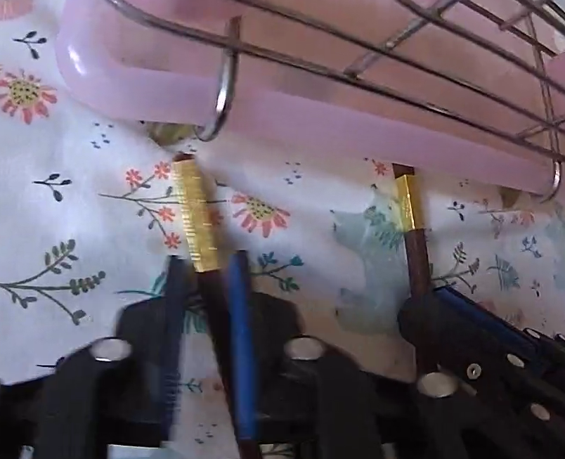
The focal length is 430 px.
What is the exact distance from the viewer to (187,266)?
12.3 cm

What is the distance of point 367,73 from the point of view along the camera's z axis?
0.426 feet

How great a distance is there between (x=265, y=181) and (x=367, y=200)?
43 millimetres

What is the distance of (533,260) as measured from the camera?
21.7 centimetres

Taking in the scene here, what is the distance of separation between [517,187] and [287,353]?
0.486 feet

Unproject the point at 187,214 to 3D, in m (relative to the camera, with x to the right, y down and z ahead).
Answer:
(-0.028, -0.004, 0.129)

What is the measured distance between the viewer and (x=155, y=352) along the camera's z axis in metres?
0.08

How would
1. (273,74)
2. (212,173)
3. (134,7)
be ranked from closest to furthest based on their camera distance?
1. (134,7)
2. (273,74)
3. (212,173)

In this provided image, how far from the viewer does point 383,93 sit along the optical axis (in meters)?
0.13

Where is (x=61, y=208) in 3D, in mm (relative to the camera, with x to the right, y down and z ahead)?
(-65, -5, 116)

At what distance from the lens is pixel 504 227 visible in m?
0.21

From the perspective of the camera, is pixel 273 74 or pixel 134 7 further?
pixel 273 74

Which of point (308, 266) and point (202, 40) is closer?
point (202, 40)

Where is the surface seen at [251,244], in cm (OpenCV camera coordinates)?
(-1.0, 0.5, 13.9)

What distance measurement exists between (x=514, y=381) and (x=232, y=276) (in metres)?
0.09

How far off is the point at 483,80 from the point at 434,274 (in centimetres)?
8.3

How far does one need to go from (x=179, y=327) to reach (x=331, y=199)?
8.2 centimetres

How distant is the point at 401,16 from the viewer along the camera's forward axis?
150 mm

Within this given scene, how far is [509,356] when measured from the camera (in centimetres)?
12.6

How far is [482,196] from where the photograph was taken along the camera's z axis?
20.1 centimetres

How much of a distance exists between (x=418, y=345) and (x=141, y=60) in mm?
134

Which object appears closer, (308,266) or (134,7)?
(134,7)

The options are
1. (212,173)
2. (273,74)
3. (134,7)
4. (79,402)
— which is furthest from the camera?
(212,173)
